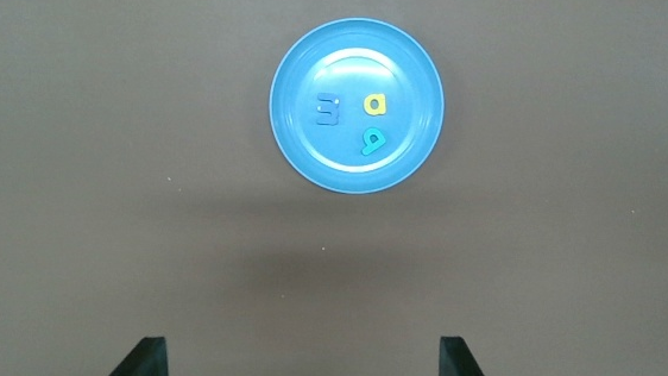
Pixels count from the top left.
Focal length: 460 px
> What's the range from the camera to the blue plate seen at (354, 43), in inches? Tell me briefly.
From the viewpoint of this photo, the blue plate seen at (354, 43) is 20.7 in away.
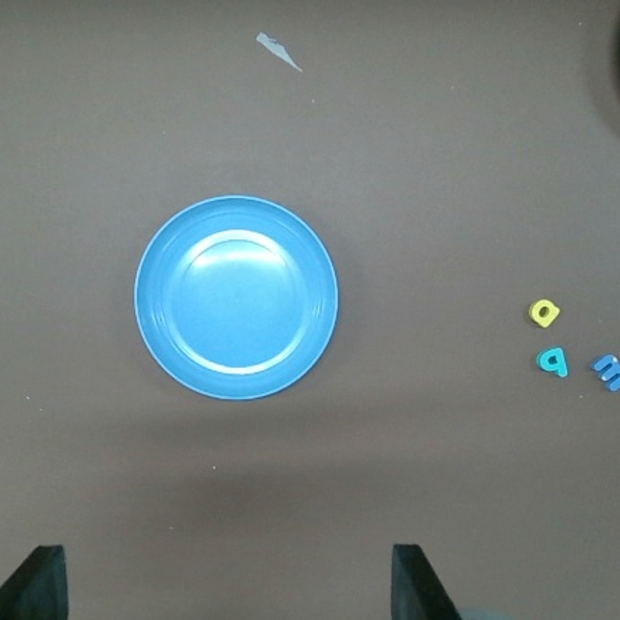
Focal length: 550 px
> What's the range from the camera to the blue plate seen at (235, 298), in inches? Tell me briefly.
From the viewpoint of this photo, the blue plate seen at (235, 298) is 21.9 in away.
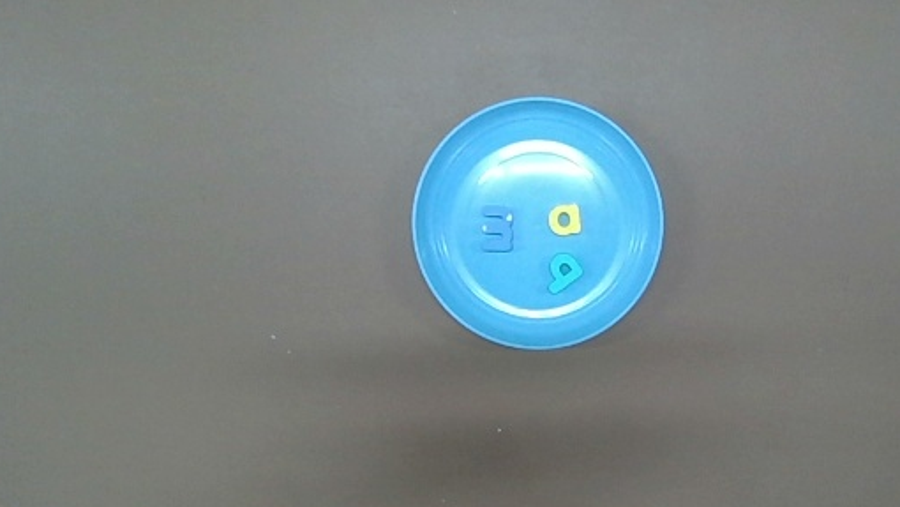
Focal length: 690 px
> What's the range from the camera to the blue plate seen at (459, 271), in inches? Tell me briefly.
From the viewpoint of this photo, the blue plate seen at (459, 271) is 22.0 in away.
